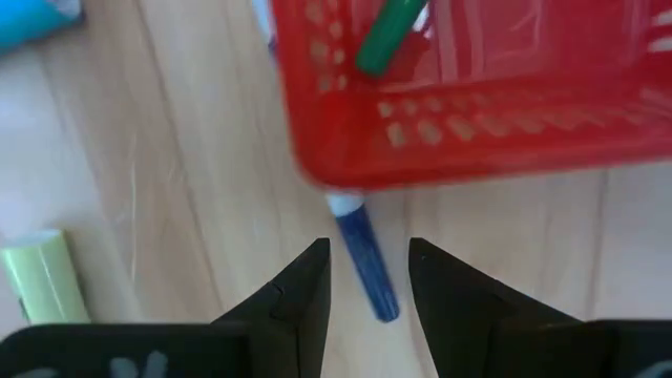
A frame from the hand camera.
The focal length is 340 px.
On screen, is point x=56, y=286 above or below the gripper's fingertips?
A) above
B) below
B)
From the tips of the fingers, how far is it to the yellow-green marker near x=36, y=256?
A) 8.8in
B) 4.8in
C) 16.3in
B)
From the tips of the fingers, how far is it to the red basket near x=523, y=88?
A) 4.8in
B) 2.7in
B)
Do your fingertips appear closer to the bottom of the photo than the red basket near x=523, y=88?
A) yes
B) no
A)
